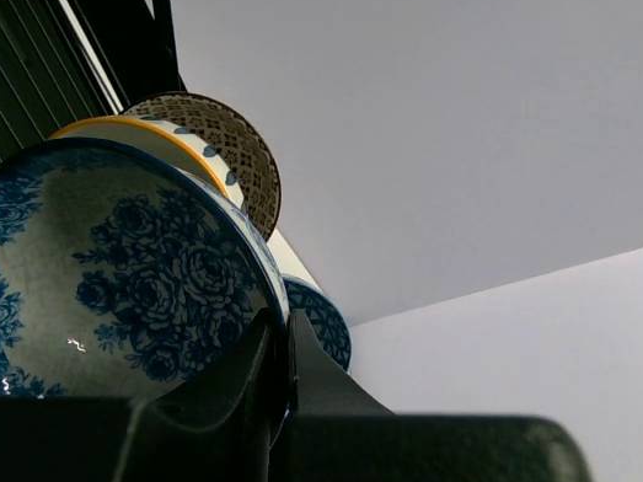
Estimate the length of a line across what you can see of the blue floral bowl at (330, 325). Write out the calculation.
True span ≈ 7.3 cm
Opposite edges: (288, 276), (351, 354)
Span in the image = sqrt((351 - 288)^2 + (354 - 276)^2) = 100 px
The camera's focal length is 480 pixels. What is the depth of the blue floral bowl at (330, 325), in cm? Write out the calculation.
Depth = focal length * true span / span in the image = 480 * 7.3 / 100 = 35.0 cm
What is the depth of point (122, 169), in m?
0.15
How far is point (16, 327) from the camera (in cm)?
17.0
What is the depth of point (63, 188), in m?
0.16
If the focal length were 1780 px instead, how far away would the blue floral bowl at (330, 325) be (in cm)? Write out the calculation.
Depth = focal length * true span / span in the image = 1780 * 7.3 / 100 = 129.9 cm
